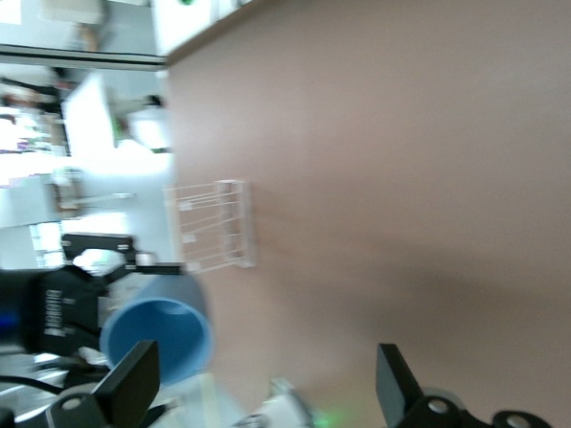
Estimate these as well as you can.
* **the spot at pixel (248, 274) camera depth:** 104 cm
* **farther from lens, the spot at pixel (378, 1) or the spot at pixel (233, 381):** the spot at pixel (233, 381)
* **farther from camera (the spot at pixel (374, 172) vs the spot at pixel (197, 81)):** the spot at pixel (197, 81)
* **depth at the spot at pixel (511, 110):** 42 cm
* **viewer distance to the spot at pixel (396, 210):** 58 cm
